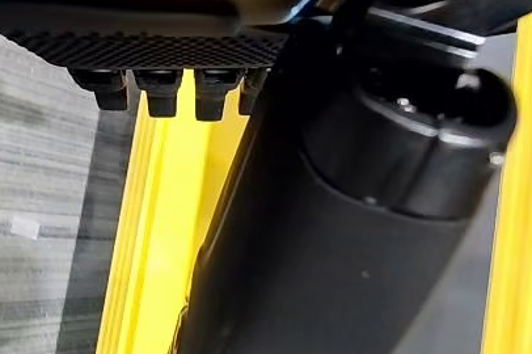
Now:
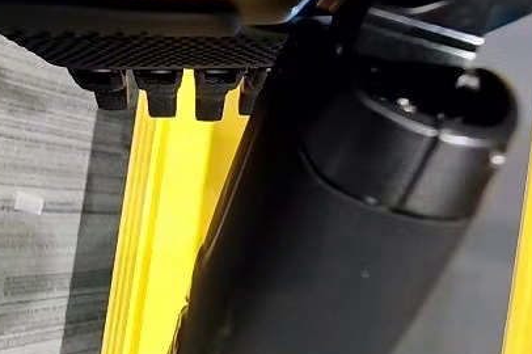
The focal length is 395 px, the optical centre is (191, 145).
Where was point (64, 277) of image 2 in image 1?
[57, 303]
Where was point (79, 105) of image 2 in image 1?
[77, 132]
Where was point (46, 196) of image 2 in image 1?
[42, 220]
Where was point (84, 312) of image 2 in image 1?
[75, 340]
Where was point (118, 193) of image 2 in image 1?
[113, 218]
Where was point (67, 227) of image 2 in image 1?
[62, 252]
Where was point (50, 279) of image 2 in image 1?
[43, 305]
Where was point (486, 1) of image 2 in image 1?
on the gripper
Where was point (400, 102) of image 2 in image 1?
on the gripper
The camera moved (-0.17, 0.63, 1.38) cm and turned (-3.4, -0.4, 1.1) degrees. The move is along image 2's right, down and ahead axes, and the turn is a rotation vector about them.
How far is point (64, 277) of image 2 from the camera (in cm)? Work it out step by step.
Match in image 1: (57, 303)
Lens distortion: small
Without the rotation = (57, 303) rotated by (3.4, 0.4, -1.1) degrees = (66, 279)
Parallax in x = 66 - 64 = 2 px, too small to triangulate
Estimated depth ≈ 60.4 cm
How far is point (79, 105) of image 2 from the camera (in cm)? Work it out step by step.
Match in image 1: (77, 132)
Lens distortion: small
Without the rotation = (77, 132) rotated by (3.4, 0.4, -1.1) degrees = (79, 111)
Parallax in y = 111 - 105 = 6 px, too small to triangulate
Estimated depth ≈ 59.9 cm
